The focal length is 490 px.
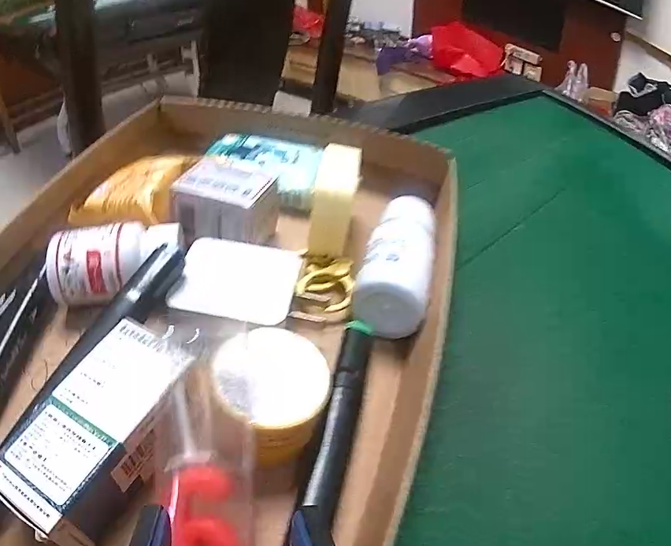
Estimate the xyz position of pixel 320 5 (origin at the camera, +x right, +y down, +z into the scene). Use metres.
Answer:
(0.008, -1.629, 2.617)

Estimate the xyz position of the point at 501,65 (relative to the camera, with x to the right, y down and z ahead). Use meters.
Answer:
(0.838, -1.037, 2.130)

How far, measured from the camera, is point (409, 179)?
0.313 m

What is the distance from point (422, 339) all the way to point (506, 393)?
54 millimetres

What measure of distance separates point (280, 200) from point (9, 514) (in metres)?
0.194

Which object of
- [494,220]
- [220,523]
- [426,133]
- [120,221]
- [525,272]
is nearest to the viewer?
[220,523]

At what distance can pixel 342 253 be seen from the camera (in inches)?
9.51

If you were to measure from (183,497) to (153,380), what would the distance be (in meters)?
0.043

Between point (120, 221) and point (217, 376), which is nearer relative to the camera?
point (217, 376)

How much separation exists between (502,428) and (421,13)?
2.615m

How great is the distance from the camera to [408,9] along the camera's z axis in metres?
2.380

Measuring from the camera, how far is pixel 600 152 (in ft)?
1.597

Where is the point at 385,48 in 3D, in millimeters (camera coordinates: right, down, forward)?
(297, -1128, 2241)

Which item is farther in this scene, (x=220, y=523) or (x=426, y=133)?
(x=426, y=133)

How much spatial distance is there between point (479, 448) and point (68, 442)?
0.158 meters

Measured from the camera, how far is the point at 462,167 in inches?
15.13

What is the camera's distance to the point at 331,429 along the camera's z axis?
166 mm

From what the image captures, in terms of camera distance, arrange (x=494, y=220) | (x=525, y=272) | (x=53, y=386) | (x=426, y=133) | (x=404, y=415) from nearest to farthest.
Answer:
(x=53, y=386), (x=404, y=415), (x=525, y=272), (x=494, y=220), (x=426, y=133)

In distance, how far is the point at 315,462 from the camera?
0.514ft

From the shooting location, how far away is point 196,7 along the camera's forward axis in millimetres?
1433

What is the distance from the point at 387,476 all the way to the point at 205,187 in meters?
0.155

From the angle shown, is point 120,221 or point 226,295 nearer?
point 226,295

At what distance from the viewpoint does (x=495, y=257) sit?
0.293m
